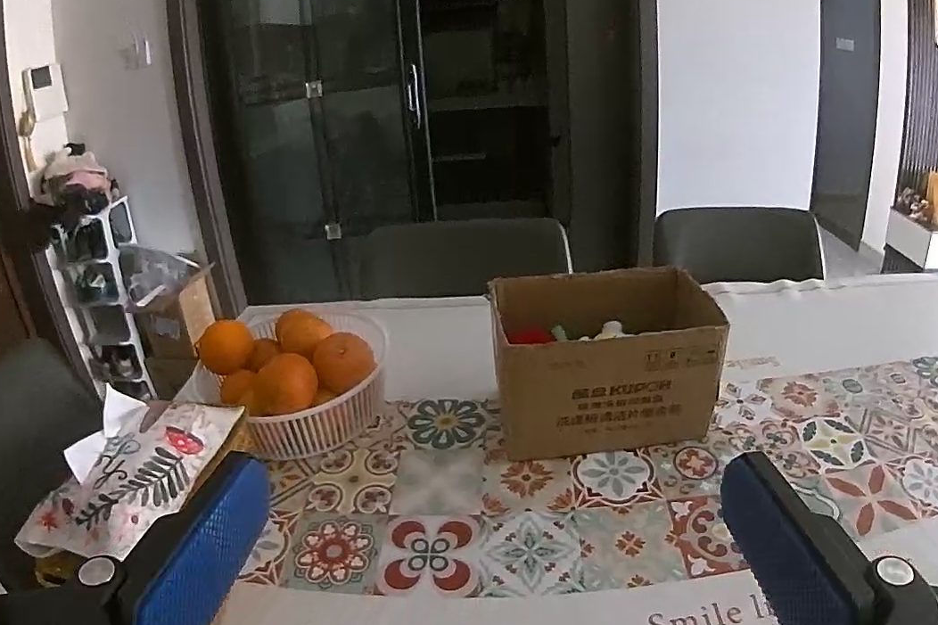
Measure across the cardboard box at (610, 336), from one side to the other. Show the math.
Physical span ≈ 21.0 cm
Edges: (606, 272), (619, 449)
Span in the image = √((619 - 606)² + (449 - 272)²) = 177 px
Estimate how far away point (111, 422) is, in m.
0.389
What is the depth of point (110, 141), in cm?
161.7
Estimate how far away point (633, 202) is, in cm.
182.1
